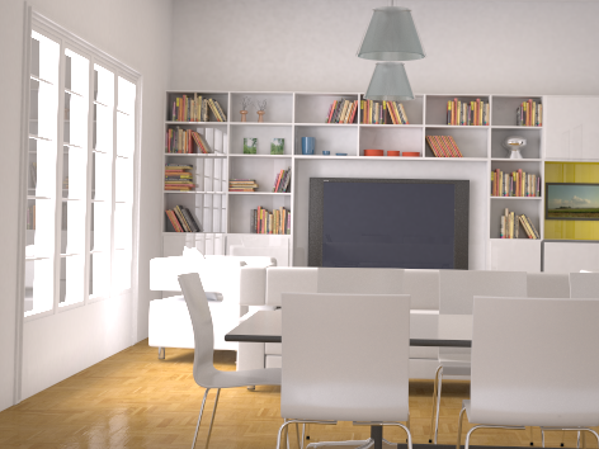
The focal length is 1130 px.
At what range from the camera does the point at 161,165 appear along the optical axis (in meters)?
11.5

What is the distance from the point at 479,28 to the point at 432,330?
743cm

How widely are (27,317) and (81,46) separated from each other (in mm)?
2227

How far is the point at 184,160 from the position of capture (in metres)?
11.9

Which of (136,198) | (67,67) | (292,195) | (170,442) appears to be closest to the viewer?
(170,442)

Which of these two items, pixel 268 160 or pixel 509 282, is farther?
pixel 268 160

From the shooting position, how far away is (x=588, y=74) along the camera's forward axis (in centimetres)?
1164

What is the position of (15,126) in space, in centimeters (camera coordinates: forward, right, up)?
(698, -175, 61)

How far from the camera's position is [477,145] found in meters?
11.6

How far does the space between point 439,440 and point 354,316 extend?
2.27m

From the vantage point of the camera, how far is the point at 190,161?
11872 millimetres

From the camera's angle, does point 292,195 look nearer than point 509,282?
No

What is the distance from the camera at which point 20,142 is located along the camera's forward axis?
7.07m

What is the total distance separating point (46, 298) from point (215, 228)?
411 centimetres

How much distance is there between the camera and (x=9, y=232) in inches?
272

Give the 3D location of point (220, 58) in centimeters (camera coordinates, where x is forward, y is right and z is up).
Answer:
(1193, -84, 176)

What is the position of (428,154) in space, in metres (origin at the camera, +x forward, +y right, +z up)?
(11.68, 1.34, 0.74)

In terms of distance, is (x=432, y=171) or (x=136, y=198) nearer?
(x=136, y=198)

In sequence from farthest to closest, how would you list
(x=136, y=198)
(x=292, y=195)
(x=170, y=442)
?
(x=292, y=195) → (x=136, y=198) → (x=170, y=442)

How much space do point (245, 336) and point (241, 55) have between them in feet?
25.2

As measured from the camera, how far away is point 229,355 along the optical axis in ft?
31.8

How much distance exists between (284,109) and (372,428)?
704 centimetres

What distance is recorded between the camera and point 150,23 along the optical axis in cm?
1082
